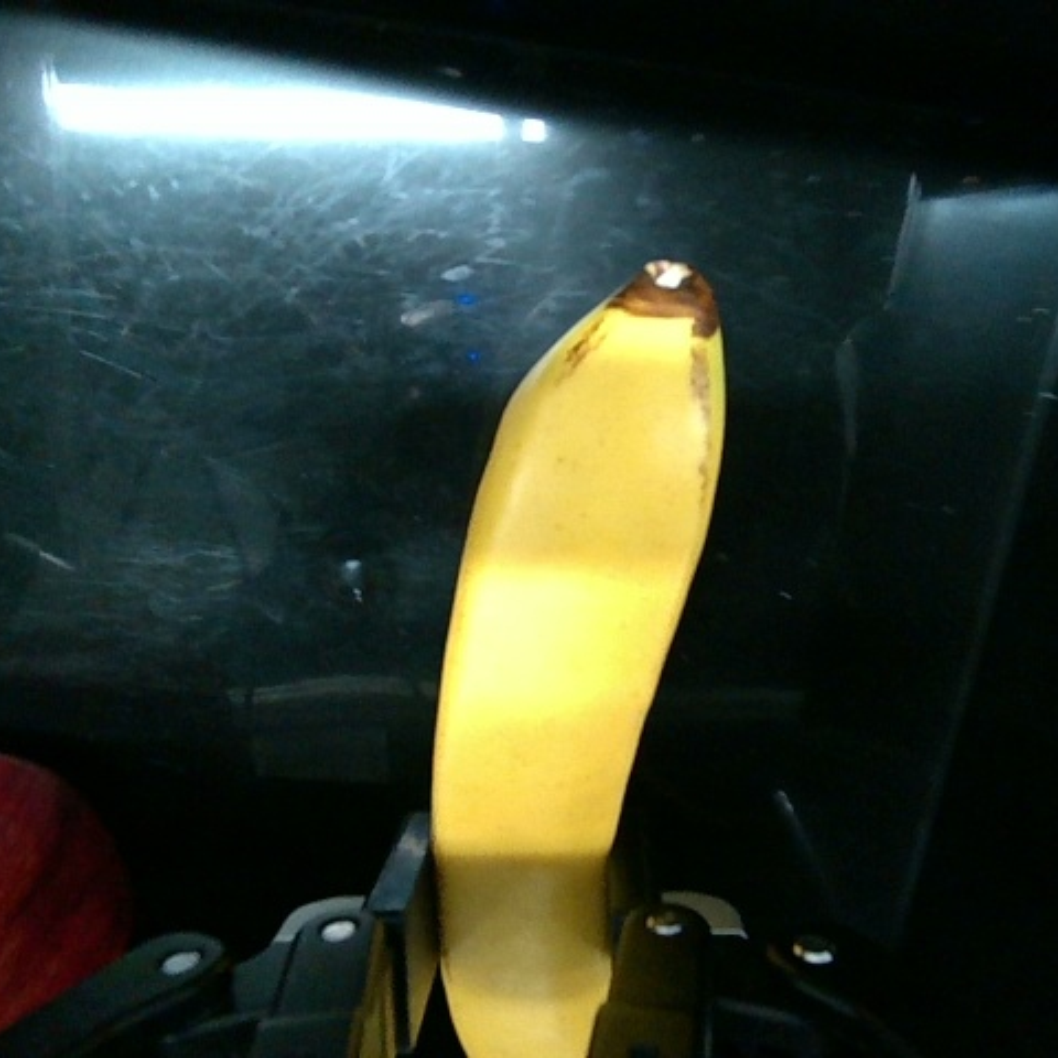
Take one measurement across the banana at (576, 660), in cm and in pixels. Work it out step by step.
True span ≈ 3.3 cm
Opposite edges: (448, 633), (657, 678)
Span in pixels = √((657 − 448)² + (678 − 633)²) = 214 px
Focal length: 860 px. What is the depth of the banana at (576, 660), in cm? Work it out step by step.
Distance = focal length × true span ÷ span in pixels = 860 × 3.3 ÷ 214 = 13.3 cm
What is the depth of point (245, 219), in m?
0.16
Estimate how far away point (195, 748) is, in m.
0.20
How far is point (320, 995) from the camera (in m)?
0.10
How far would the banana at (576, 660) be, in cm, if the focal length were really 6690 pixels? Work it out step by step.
Distance = focal length × true span ÷ span in pixels = 6690 × 3.3 ÷ 214 = 103.2 cm
